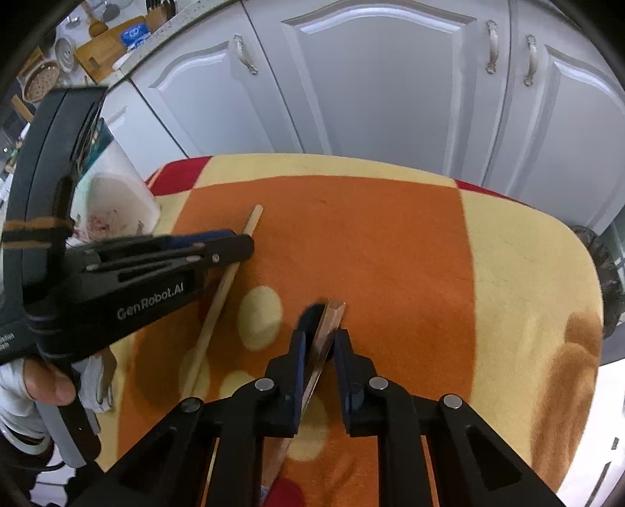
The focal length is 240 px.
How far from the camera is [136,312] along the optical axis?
7.2 cm

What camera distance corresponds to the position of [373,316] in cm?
12.9

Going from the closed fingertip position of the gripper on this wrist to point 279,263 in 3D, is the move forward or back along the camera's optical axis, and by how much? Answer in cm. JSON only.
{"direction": "forward", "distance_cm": 3.1}

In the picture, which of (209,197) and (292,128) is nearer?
(209,197)

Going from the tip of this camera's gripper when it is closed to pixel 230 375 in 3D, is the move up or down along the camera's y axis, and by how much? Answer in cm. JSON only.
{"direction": "down", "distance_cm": 2.5}

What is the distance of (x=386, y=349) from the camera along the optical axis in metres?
0.12

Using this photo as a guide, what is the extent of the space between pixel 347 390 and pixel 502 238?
141mm

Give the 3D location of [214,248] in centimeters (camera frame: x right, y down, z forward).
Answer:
(-6.0, -1.7, 13.5)

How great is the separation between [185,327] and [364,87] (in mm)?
472

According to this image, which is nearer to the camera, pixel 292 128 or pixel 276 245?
pixel 276 245

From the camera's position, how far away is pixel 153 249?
13.8 centimetres

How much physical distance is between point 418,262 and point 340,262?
0.158 ft

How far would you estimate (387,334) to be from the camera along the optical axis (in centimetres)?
12.3

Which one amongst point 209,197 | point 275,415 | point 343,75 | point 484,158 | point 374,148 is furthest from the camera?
point 374,148

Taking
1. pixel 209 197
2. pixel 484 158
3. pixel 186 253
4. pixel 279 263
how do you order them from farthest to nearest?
1. pixel 484 158
2. pixel 209 197
3. pixel 279 263
4. pixel 186 253

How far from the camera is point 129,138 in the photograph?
460 millimetres

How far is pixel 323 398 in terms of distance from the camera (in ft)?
0.38

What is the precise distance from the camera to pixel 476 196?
14.2 centimetres

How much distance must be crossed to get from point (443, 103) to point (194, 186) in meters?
0.43

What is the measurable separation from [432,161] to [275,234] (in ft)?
1.49

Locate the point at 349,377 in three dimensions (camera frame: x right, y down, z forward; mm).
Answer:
(13, 38, 84)

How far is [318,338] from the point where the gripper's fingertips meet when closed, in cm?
0.7

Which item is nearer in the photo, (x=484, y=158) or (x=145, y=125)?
(x=484, y=158)

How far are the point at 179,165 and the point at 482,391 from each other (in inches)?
16.20

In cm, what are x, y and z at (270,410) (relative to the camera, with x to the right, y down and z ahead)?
(-1.5, 4.4, 7.0)

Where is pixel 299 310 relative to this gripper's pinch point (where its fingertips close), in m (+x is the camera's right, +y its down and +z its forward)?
(-0.010, -0.017, 0.013)

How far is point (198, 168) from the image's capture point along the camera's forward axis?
0.846 feet
